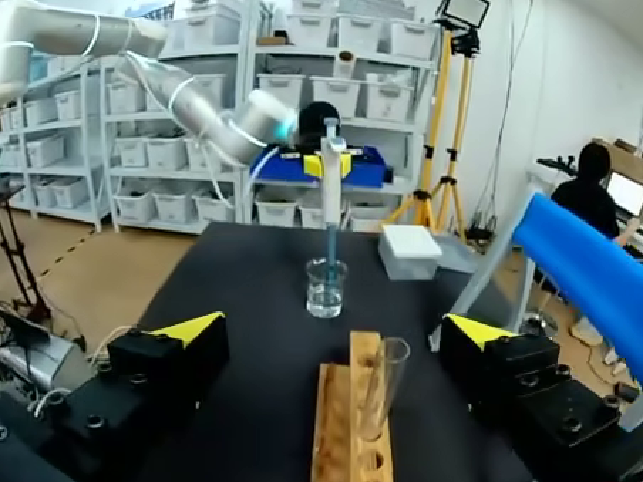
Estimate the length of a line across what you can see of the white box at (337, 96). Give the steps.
Actual size ≈ 25.3 cm
Endpoints: (313, 94), (357, 99)
Apparent size = √((357 − 313)² + (99 − 94)²) = 44 px
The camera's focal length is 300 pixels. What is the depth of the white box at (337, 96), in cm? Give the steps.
Depth = focal length × actual size ÷ apparent size = 300 × 25.3 ÷ 44 = 172.5 cm
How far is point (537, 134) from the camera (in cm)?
228.5
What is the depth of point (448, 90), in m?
2.125
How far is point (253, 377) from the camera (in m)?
0.346
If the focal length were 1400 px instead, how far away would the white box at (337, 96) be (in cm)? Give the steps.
Depth = focal length × actual size ÷ apparent size = 1400 × 25.3 ÷ 44 = 805.0 cm
